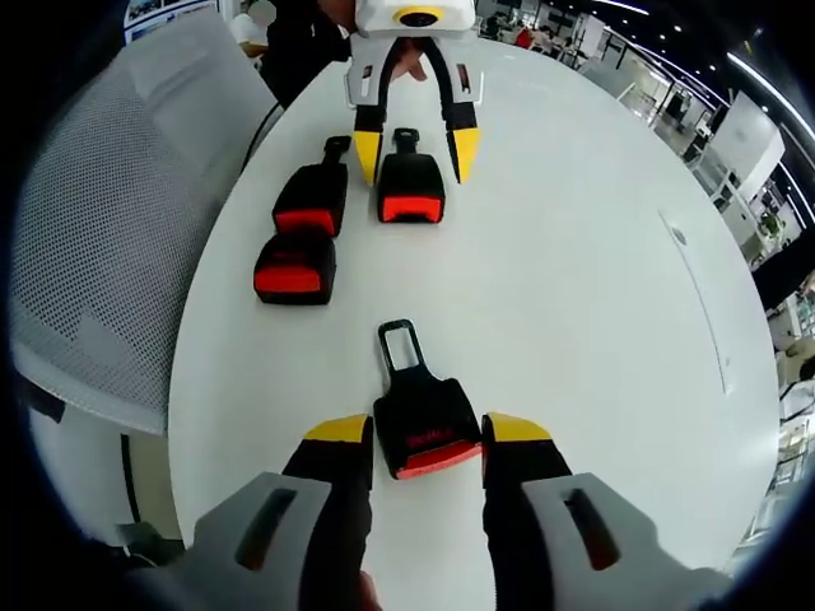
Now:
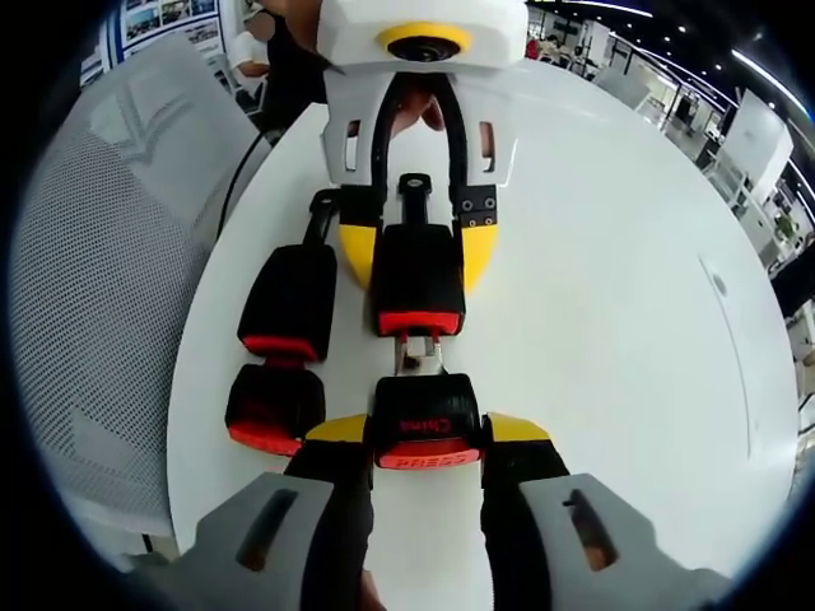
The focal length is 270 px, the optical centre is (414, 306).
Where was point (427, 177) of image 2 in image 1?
[415, 131]
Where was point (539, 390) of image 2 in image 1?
[502, 268]
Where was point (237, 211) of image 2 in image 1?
[257, 154]
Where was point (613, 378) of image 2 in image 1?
[567, 274]
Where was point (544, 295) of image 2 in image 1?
[505, 210]
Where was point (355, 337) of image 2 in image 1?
[359, 225]
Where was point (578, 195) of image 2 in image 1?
[541, 149]
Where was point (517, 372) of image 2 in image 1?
[483, 254]
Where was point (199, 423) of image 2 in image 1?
[218, 301]
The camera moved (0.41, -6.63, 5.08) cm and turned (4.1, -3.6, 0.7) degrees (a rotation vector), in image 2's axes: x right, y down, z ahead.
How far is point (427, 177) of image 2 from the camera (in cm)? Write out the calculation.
In image 1: (415, 131)
Lens distortion: too large to triangulate
Estimated depth ≈ 21.1 cm
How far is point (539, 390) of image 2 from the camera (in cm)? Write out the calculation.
In image 1: (502, 268)
Lens distortion: too large to triangulate
Estimated depth ≈ 14.5 cm
